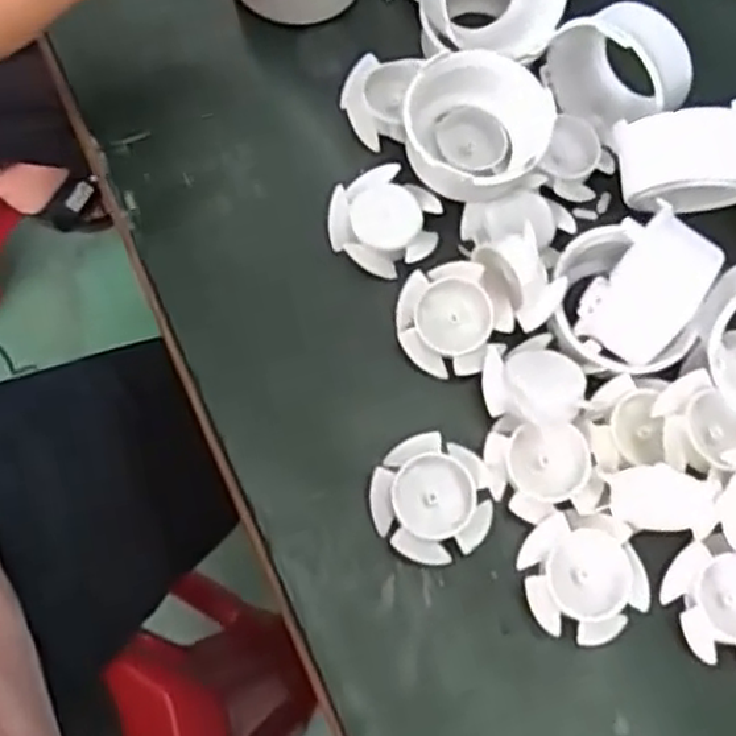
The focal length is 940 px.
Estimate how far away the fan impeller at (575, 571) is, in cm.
31.4
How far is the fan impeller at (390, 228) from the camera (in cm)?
35.5
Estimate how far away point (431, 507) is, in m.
0.315
